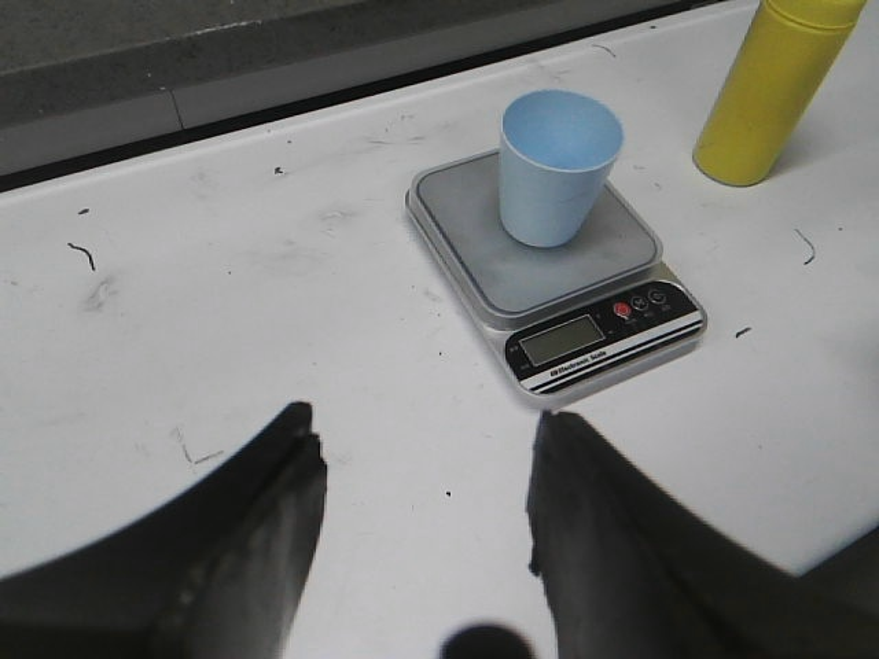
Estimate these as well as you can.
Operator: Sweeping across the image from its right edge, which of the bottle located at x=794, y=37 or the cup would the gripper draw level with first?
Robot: The bottle.
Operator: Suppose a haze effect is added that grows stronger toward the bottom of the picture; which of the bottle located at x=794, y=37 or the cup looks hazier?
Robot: The cup.
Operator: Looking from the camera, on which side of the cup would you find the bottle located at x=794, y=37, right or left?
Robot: Right.
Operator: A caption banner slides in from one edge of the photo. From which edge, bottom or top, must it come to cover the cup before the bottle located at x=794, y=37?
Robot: Bottom.
